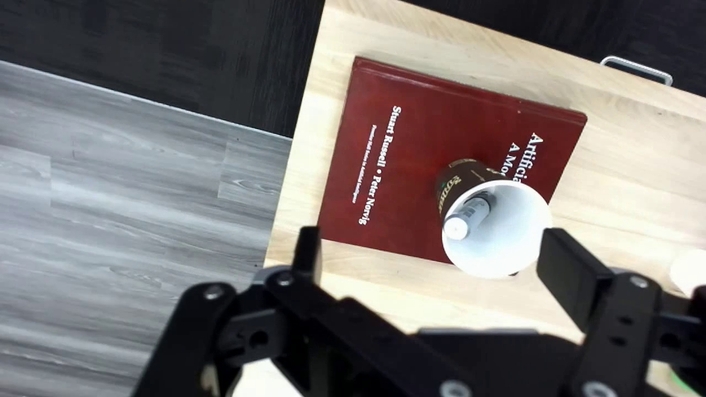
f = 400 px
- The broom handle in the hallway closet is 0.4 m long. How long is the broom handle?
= 0.4 m
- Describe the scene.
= A hardcover book lies on a light wooden surface, with a paper cup over it holding a small cylindrical object. Black gripper parts reach in from the bottom of the view. Dark and grey flooring shows beyond the surface.
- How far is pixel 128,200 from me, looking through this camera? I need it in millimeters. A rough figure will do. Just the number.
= 1395
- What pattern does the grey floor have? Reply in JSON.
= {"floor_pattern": "wood grain"}
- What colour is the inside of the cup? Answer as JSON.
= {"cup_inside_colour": "white"}
